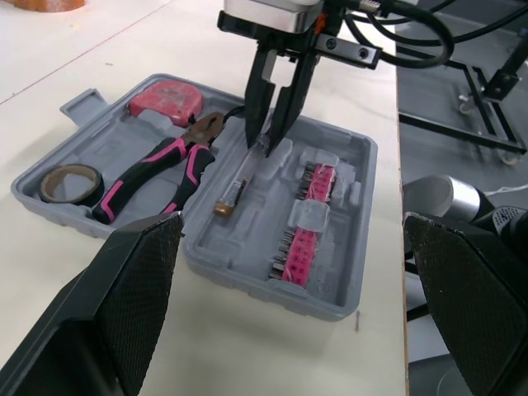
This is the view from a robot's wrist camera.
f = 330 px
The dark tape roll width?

0.042 m

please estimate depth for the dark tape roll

0.237 m

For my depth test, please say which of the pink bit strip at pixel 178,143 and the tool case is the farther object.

The pink bit strip

